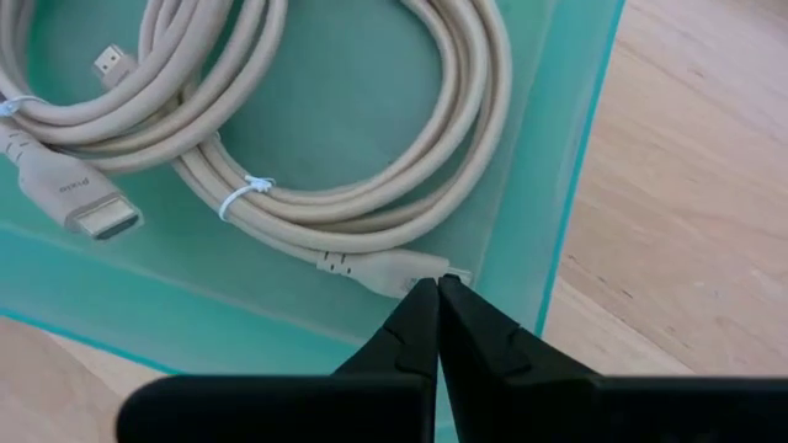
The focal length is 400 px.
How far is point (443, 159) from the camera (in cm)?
14.3
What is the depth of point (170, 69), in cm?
13.2
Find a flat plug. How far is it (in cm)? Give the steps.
Location: (74, 202)
Opposite edges: (43, 210), (79, 159)
Size in pixels = √((79 − 43)² + (210 − 159)²) = 62 px
Actual size ≈ 1.9 cm
Depth = focal length × actual size ÷ size in pixels = 400 × 1.9 ÷ 62 = 12.3 cm
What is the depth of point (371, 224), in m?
0.145
